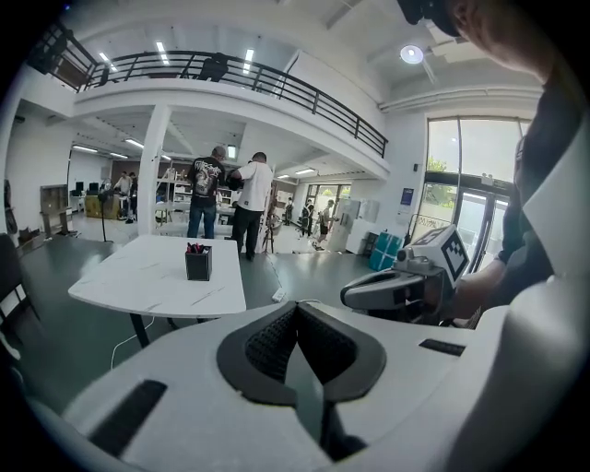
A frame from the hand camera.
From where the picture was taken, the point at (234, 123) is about 2.5m away.
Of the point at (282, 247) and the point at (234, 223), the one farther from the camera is the point at (282, 247).
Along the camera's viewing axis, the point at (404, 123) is 2.9m out.
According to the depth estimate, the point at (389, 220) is 3.6m from the camera.
